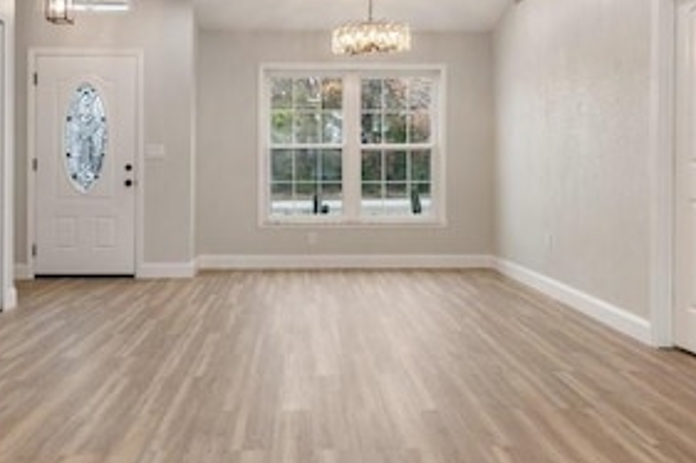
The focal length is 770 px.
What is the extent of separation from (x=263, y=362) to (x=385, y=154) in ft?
15.7

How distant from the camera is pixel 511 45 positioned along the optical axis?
304 inches

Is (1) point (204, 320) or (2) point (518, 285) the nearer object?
(1) point (204, 320)

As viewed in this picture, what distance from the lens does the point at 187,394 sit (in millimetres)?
3644

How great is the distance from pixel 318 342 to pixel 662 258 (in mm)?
2095

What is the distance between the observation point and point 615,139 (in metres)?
5.22

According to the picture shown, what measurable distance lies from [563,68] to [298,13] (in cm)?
301

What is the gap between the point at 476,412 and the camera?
11.2 feet

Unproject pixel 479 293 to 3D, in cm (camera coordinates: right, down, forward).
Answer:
(113, 52, 680)

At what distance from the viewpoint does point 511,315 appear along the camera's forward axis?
5741 millimetres

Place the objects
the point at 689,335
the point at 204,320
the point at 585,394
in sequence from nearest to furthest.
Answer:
1. the point at 585,394
2. the point at 689,335
3. the point at 204,320

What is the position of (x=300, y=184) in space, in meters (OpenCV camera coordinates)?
(-0.54, -0.54, 8.65)

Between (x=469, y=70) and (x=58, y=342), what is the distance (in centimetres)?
550

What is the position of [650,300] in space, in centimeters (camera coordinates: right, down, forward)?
(180, 40, 474)

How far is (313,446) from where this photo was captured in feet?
9.73

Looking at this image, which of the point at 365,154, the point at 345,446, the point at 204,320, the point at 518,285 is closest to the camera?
the point at 345,446

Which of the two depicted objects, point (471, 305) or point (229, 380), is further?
point (471, 305)

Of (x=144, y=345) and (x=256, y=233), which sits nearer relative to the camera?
(x=144, y=345)

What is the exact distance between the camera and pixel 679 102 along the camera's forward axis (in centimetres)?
449

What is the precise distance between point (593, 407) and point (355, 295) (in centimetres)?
334

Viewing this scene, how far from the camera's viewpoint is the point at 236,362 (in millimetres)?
4280

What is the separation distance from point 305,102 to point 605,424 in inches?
236

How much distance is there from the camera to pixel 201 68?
8368 mm
